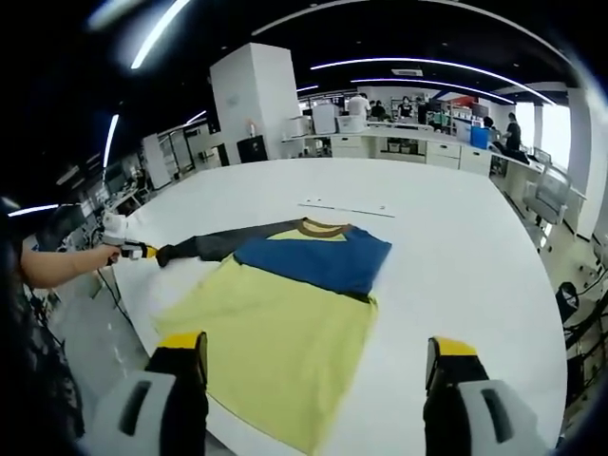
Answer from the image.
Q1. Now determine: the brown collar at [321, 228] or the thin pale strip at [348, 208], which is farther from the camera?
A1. the thin pale strip

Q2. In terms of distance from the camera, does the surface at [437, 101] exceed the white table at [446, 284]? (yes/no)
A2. yes

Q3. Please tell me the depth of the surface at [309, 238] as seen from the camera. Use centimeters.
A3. 44.7 cm

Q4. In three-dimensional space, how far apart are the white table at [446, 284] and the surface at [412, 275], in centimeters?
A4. 6.8 cm

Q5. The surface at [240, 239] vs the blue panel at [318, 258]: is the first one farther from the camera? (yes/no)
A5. yes

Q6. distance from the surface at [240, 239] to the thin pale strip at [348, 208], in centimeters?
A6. 30.3 cm

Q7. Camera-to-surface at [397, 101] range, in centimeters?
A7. 449.0 cm

